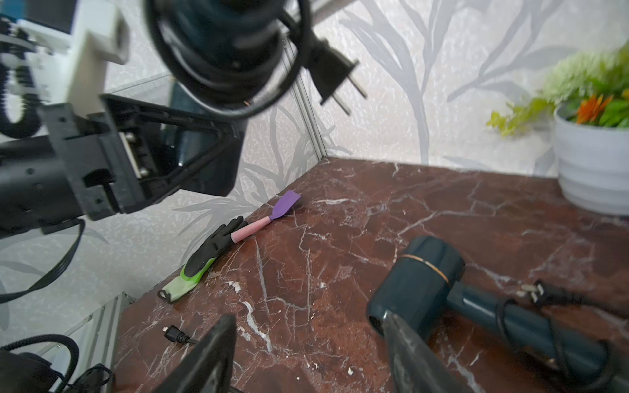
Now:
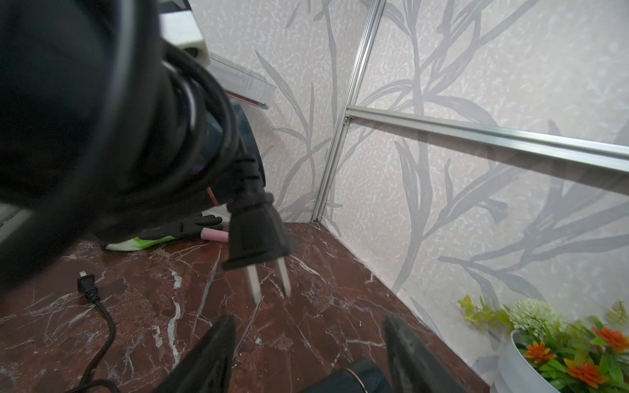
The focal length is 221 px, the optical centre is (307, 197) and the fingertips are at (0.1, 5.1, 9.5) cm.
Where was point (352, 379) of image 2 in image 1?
[410, 260]
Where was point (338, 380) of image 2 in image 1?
[399, 269]
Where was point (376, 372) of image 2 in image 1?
[429, 241]
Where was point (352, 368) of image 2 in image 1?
[407, 252]
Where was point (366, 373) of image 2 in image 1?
[420, 248]
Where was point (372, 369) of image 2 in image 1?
[423, 242]
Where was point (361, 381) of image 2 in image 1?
[418, 257]
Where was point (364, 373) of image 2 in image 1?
[417, 249]
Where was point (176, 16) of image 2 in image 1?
out of view
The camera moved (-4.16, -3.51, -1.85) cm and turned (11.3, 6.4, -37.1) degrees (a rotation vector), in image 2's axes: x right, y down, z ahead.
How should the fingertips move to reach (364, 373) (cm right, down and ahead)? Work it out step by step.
Match in image 1: (417, 249)
Lens distortion: small, but non-square pixels can throw off triangulation
Estimated depth ≈ 27.5 cm
Right of the camera ≈ 7.1 cm
Down from the camera ≈ 20.4 cm
Offset = (right, down, depth) − fingertips = (7.1, 20.4, 27.5) − (0.1, 5.1, 9.5) = (7.0, 15.3, 18.0) cm
If I closed now, would that point be between the fingertips? no
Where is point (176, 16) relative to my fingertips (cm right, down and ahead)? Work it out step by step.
Match in image 1: out of view, so can't triangulate
Estimated depth ≈ 14.7 cm
Right of the camera ≈ -8.7 cm
Down from the camera ≈ -11.3 cm
Offset = (right, down, depth) − fingertips = (-8.7, -11.3, 14.7) − (0.1, 5.1, 9.5) = (-8.8, -16.4, 5.2) cm
If I closed now, would that point be between the fingertips? no
